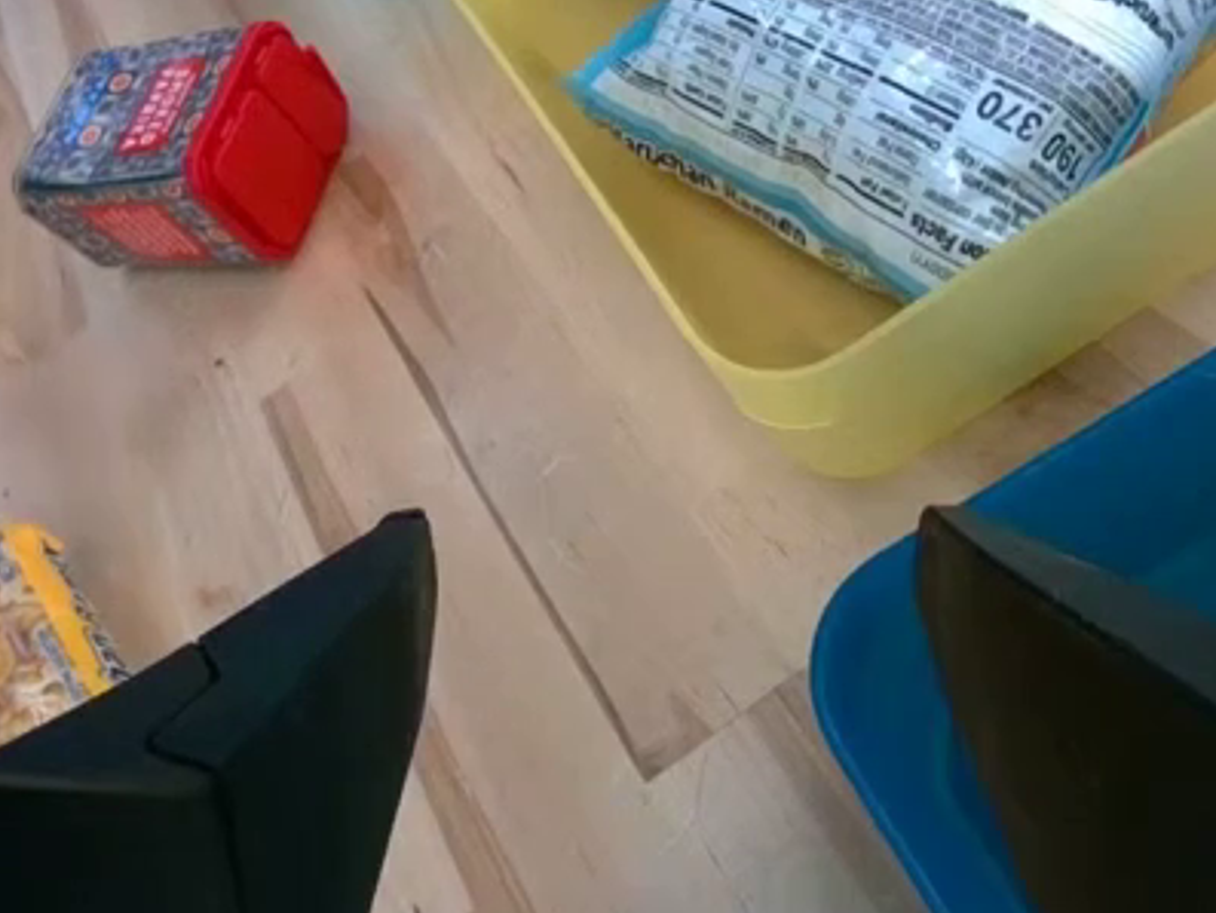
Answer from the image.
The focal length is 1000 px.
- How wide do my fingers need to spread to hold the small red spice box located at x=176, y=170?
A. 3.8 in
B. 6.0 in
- A
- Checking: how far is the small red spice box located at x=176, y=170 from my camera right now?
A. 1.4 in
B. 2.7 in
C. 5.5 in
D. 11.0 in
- D
